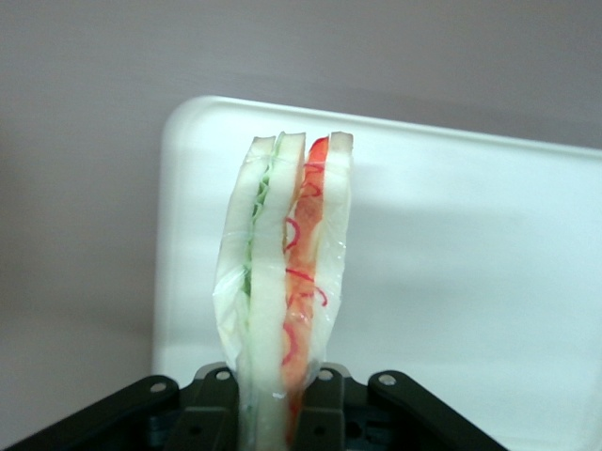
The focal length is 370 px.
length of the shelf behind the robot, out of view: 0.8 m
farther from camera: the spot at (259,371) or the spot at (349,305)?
My answer is the spot at (349,305).
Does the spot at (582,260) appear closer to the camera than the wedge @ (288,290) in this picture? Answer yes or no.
no
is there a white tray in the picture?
yes, there's a white tray with rounded corners.
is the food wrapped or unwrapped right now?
wrapped in clear plastic
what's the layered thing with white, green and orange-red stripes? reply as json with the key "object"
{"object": "sandwich"}
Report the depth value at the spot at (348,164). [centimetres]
Roughly 12.7 cm from the viewpoint.
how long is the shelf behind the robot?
0.8 m
